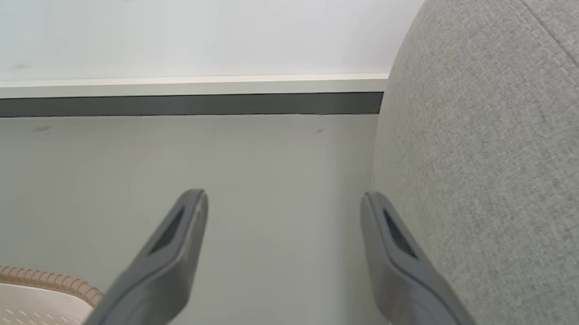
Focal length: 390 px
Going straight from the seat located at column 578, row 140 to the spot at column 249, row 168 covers 46.5 cm.
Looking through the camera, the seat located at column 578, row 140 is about 12.5 cm away.
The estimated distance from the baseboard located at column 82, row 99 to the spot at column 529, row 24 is 64.6 cm.
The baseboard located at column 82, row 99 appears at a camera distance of 63.6 cm.
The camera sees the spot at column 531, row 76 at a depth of 15.4 cm.
